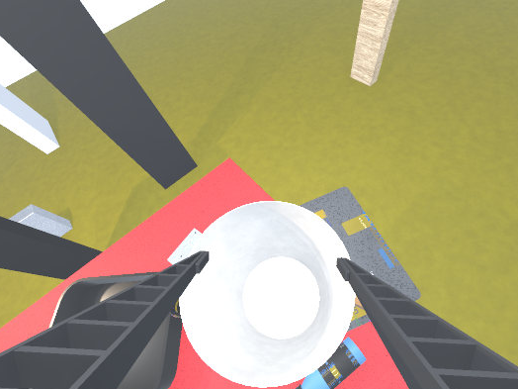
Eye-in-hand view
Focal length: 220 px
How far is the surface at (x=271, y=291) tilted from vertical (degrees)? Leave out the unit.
90
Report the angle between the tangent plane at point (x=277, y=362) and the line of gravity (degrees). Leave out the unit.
9
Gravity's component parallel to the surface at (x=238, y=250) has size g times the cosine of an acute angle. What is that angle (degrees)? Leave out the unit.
11
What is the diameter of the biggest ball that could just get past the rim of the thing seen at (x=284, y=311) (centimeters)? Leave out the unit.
24.3
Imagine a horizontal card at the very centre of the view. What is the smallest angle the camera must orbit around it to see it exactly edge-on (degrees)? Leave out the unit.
57
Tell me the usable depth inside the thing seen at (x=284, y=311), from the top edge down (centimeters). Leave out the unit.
20.8
